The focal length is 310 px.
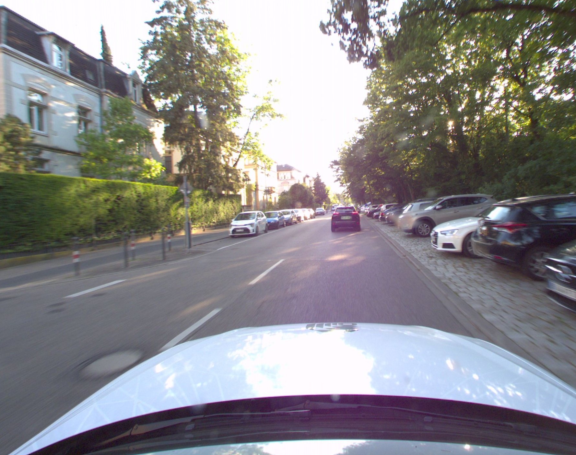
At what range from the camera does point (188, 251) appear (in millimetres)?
12526

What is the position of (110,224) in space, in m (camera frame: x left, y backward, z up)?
(8.40, -16.40, 0.22)

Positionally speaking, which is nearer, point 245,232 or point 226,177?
point 245,232

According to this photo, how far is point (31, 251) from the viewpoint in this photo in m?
12.8

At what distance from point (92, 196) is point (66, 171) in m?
7.87

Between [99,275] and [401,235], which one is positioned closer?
[99,275]

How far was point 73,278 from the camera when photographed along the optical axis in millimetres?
9463

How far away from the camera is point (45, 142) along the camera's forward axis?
20.1m

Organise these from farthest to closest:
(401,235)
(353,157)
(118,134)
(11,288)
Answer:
(353,157)
(118,134)
(401,235)
(11,288)

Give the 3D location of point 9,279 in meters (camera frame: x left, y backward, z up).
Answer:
(7.89, -10.31, -1.43)

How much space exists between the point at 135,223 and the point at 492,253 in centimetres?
1738

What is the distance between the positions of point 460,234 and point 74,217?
1493 centimetres

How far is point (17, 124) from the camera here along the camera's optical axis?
15.1 metres

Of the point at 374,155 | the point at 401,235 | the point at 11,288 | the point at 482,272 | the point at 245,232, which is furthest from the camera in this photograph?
the point at 374,155

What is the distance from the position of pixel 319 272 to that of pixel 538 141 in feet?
57.3

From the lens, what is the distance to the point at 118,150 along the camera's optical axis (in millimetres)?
20591

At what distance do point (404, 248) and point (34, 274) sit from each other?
11717mm

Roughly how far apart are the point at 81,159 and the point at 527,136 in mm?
27698

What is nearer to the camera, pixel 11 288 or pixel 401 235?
pixel 11 288

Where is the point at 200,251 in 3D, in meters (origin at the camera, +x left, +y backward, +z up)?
(3.41, -13.37, -0.92)

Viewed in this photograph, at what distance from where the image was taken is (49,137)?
20.2 metres

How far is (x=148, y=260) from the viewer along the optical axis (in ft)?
38.9

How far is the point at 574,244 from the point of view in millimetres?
3756
